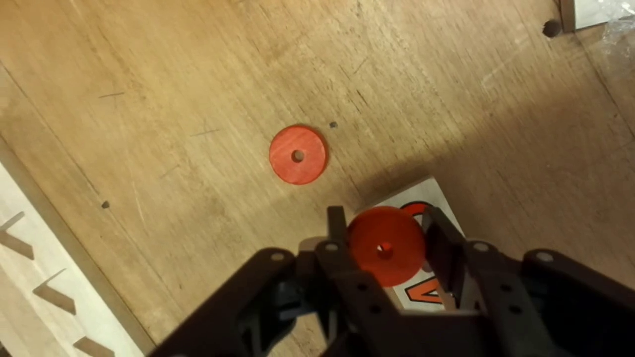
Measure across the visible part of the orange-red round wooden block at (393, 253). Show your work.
Actual size: about 3.6 cm
Opposite edges: (367, 209), (409, 279)
Size in the image = sqrt((409 - 367)^2 + (279 - 209)^2) = 82 px
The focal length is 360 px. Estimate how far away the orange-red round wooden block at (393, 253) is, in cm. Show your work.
Distance from the camera = focal length * actual size / size in the image = 360 * 3.6 / 82 = 15.8 cm
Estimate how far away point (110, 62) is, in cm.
23.8
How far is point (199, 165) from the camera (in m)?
0.243
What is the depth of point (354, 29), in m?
0.216
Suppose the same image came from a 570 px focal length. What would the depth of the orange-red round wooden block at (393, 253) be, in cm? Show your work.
Distance from the camera = focal length * actual size / size in the image = 570 * 3.6 / 82 = 25.0 cm
